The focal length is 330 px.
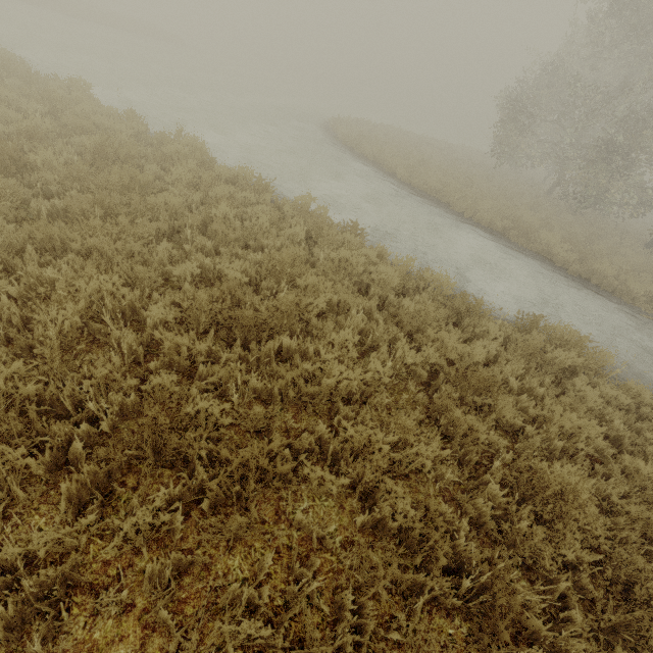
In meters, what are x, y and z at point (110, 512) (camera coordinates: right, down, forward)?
(-1.74, 1.50, 2.63)

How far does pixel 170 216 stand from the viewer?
238 inches

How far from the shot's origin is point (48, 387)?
302cm

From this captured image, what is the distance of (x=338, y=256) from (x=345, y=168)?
10.2m

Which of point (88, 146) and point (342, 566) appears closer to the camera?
point (342, 566)

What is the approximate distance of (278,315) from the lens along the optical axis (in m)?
4.50

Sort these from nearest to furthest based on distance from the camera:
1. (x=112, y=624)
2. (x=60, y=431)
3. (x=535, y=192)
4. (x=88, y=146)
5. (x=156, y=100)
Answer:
(x=112, y=624)
(x=60, y=431)
(x=88, y=146)
(x=156, y=100)
(x=535, y=192)

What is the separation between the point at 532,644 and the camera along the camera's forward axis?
276 centimetres

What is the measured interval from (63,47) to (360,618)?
28818 mm

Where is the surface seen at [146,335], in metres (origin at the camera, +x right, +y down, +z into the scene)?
(-2.08, 0.10, 3.77)

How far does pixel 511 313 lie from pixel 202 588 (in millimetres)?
7905

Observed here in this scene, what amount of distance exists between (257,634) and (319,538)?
82cm

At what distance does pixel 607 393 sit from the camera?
554cm

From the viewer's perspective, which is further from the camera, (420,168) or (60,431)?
(420,168)

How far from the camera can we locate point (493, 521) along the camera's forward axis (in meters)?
3.20

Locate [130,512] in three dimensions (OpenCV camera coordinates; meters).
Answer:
(-1.56, 1.48, 2.59)

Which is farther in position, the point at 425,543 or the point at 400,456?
the point at 400,456

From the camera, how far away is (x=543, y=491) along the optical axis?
344 cm

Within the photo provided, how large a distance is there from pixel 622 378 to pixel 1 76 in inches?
706

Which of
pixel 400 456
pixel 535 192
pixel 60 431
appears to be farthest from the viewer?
pixel 535 192

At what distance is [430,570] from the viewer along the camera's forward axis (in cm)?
278

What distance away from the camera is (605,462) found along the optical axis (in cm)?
467
